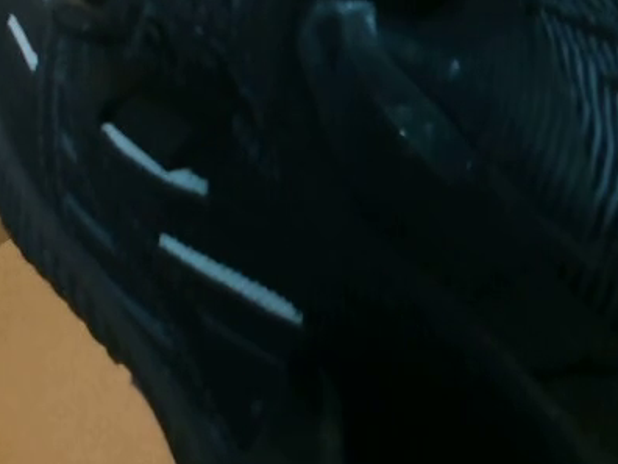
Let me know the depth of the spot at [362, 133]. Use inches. 4.4 in or so.
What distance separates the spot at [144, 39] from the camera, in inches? 5.0 in from the camera.
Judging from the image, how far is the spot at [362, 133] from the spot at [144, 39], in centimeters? Estimated: 3.5 cm.
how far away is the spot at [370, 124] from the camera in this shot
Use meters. The spot at [370, 124] sits about 0.111 m away.
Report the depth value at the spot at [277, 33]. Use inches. It's 4.6 in away.
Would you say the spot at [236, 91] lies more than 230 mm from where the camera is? no
